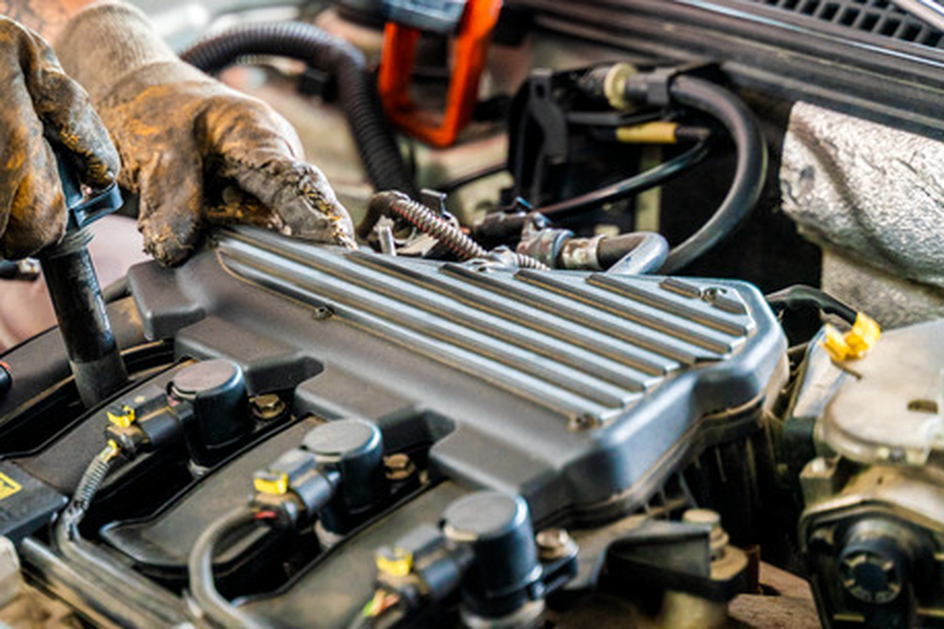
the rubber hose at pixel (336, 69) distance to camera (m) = 1.8
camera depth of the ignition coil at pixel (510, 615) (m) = 1.0
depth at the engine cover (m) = 1.2
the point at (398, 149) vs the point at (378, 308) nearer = point at (378, 308)
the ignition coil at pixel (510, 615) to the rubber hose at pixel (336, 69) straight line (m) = 0.9
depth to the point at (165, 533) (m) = 1.1
